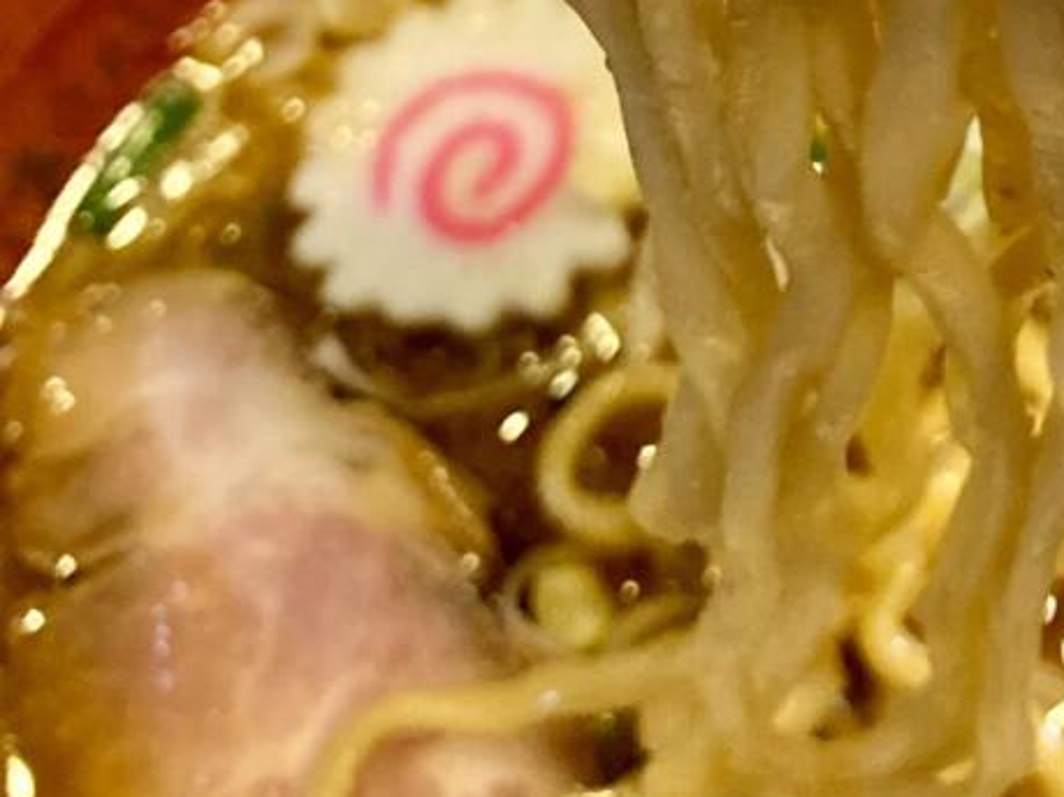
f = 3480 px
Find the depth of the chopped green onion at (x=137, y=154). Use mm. 357 mm
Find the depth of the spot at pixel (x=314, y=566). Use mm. 324 mm
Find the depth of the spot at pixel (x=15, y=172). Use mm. 348 mm
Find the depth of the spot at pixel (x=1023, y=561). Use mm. 287 mm
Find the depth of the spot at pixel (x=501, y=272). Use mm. 351 mm
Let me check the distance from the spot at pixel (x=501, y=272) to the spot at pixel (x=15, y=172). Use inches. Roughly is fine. 2 in
